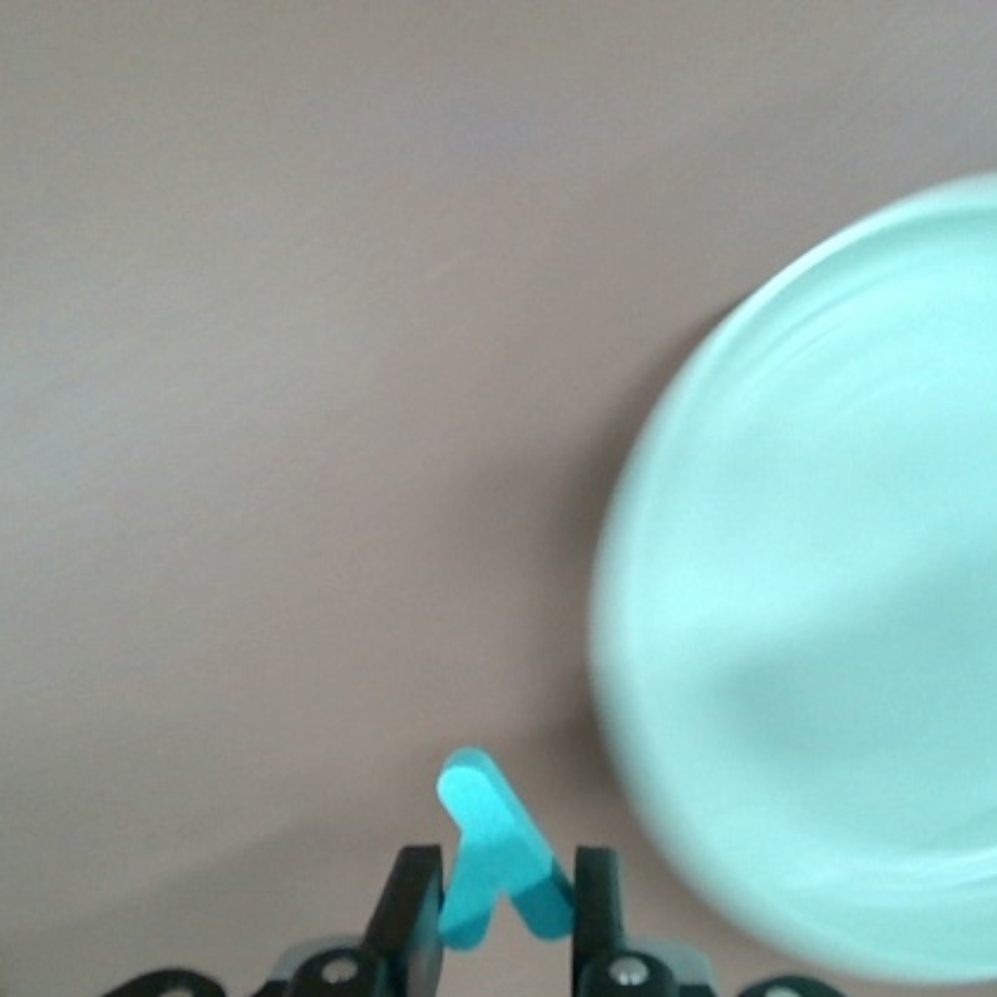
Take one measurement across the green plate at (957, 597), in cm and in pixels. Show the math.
True span ≈ 19.9 cm
Edges: (957, 183), (957, 979)
Span in the image = 979 - 183 = 796 px
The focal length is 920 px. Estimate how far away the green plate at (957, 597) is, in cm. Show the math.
Depth = focal length · true span / span in the image = 920 · 19.9 / 796 = 23.0 cm
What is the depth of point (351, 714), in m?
0.24
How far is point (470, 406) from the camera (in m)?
0.23
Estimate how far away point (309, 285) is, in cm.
22.0
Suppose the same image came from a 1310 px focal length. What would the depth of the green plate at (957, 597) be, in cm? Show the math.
Depth = focal length · true span / span in the image = 1310 · 19.9 / 796 = 32.7 cm
